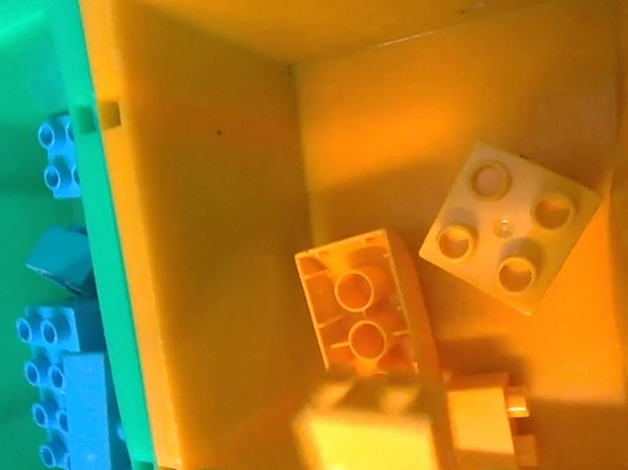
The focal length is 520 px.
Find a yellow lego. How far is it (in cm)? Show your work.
Location: (508, 227)
Edge pixels: (477, 286), (540, 167)
Size in the image = sqrt((540 - 477)^2 + (286 - 167)^2) = 135 px
Physical size ≈ 3.1 cm
Distance from the camera = focal length * physical size / size in the image = 520 * 3.1 / 135 = 11.9 cm
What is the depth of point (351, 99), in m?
0.170
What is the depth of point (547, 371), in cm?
16.0
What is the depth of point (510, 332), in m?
0.163
